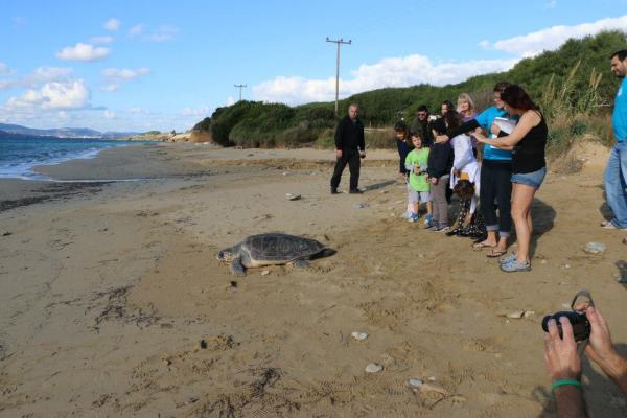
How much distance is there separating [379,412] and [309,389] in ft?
1.63

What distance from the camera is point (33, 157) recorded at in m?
31.0

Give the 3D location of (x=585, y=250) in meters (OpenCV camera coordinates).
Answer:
(2.92, 0.44, 4.98)

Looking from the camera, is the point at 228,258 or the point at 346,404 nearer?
the point at 346,404

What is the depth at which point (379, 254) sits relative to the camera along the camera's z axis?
18.5 ft

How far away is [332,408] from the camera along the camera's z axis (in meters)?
2.83

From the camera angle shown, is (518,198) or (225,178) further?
(225,178)

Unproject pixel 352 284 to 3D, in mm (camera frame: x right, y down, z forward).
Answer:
(405, 784, 4793)

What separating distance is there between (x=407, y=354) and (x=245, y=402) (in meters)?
1.23

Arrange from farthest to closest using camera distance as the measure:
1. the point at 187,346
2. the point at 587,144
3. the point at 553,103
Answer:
1. the point at 553,103
2. the point at 587,144
3. the point at 187,346

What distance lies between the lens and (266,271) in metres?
5.46

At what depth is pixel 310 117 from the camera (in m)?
32.3

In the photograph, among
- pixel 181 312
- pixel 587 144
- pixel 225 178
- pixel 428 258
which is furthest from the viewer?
pixel 225 178

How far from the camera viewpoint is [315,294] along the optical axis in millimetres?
4641

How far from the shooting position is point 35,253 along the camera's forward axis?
22.2ft

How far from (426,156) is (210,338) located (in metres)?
4.43

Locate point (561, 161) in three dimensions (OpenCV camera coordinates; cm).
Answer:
(522, -100, 974)

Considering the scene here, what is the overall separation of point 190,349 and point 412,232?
377cm

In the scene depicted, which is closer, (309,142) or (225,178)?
(225,178)

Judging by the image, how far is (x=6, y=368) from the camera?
3.51 meters

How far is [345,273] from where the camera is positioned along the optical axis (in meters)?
5.14

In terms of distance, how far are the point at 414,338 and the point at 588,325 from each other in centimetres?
200

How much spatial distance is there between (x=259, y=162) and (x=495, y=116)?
15793 millimetres
